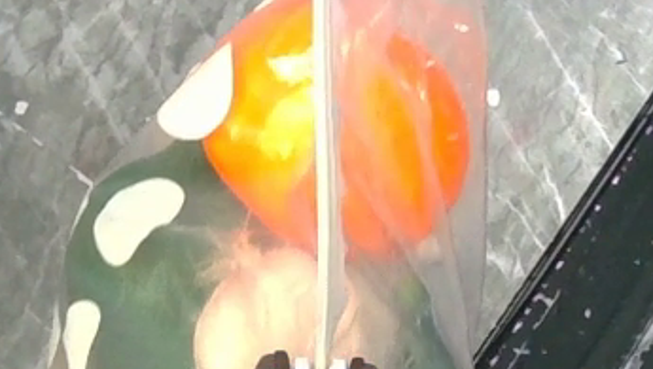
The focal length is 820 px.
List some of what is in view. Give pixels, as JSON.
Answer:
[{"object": "zipper", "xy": [322, 106]}]

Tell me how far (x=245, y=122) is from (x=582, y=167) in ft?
0.96

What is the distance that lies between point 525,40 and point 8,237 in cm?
29.3

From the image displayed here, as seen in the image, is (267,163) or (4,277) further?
(4,277)

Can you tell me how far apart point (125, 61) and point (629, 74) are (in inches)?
11.00

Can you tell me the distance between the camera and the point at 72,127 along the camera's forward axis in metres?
0.41

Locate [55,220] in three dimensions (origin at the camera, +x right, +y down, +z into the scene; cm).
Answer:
(-13.0, 1.8, 40.0)

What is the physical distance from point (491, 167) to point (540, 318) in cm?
8.6

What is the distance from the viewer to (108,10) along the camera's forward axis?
43.5 centimetres

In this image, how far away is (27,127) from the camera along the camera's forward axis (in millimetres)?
411

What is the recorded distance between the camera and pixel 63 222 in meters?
0.40

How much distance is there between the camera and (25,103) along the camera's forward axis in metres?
0.41

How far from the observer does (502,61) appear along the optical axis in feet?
1.51

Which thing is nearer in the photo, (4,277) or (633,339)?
(4,277)

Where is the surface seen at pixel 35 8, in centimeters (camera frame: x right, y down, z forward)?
(-14.5, -8.7, 42.9)

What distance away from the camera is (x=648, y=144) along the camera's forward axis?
46.0cm

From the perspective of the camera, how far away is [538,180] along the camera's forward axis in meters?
0.45
